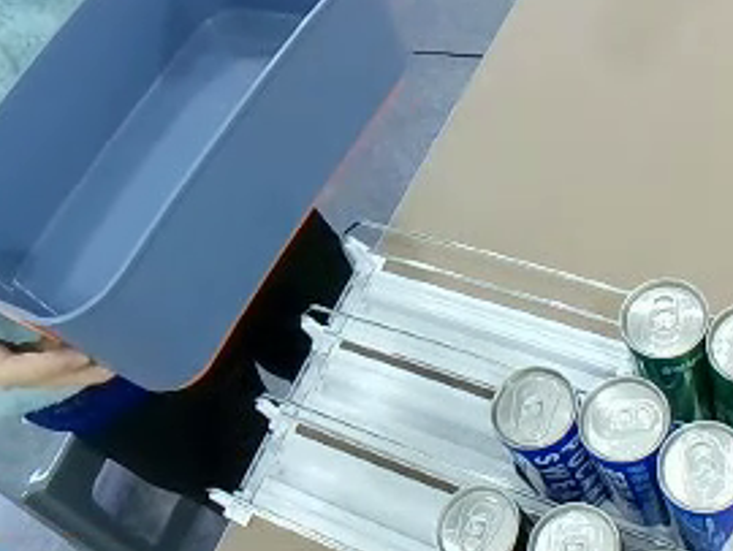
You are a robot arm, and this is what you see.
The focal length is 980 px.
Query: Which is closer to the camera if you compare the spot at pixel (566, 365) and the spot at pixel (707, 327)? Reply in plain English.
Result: Between the spot at pixel (566, 365) and the spot at pixel (707, 327), the one more in the foreground is the spot at pixel (707, 327).
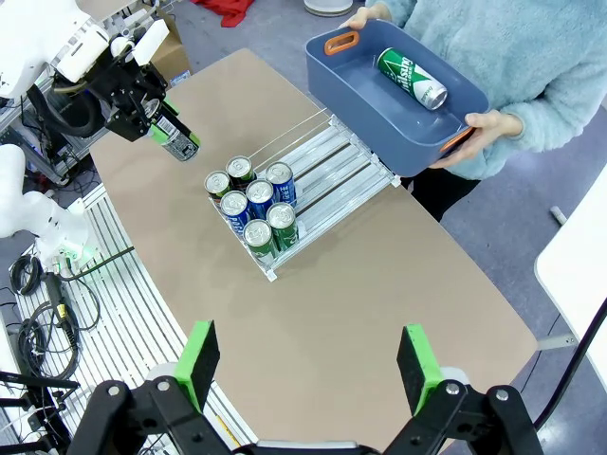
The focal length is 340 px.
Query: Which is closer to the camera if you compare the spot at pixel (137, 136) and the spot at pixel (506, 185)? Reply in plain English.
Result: Between the spot at pixel (137, 136) and the spot at pixel (506, 185), the one more in the foreground is the spot at pixel (137, 136).
